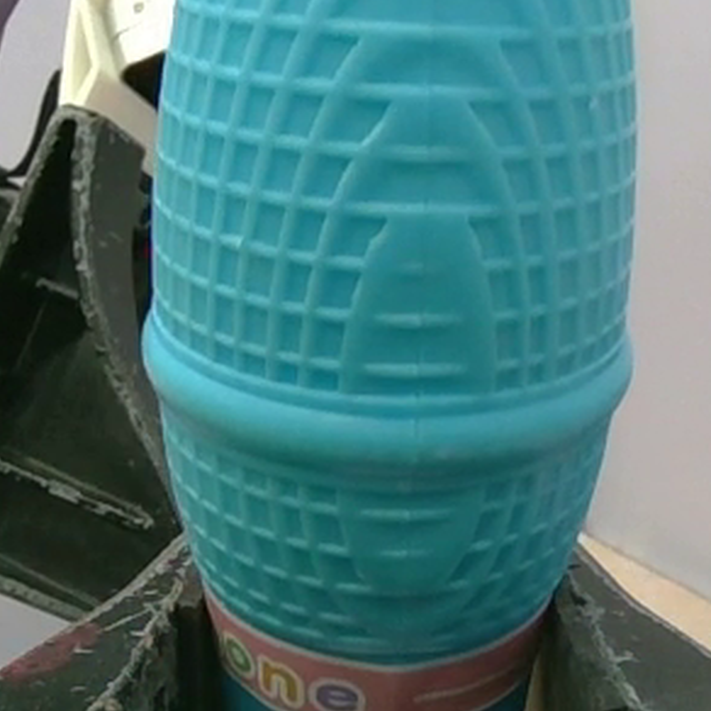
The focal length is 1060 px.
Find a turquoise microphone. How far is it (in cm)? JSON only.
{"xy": [398, 118], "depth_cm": 7.0}
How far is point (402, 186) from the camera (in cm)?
7.1
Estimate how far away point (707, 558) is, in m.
0.869
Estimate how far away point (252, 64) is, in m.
0.071
